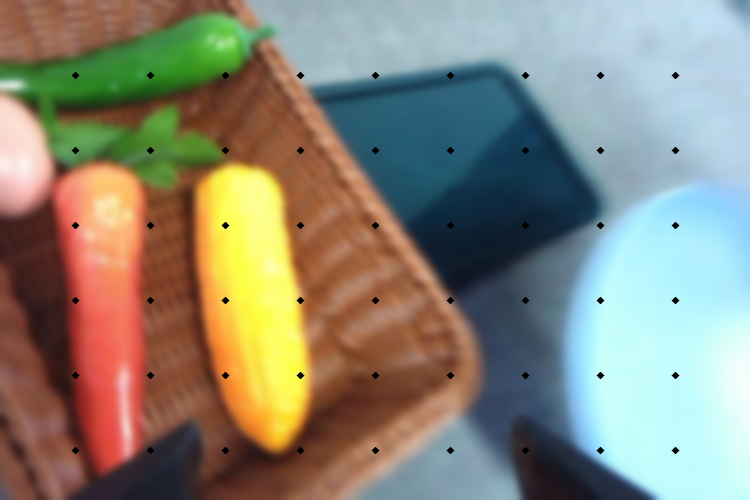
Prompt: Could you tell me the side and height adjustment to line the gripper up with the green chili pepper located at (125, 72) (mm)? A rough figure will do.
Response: left by 122 mm and up by 77 mm

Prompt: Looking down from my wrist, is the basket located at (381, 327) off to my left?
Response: no

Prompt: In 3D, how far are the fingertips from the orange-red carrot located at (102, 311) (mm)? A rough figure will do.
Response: 161 mm

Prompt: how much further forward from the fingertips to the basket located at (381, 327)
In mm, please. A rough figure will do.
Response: 170 mm

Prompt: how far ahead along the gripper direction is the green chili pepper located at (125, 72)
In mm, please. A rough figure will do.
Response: 213 mm

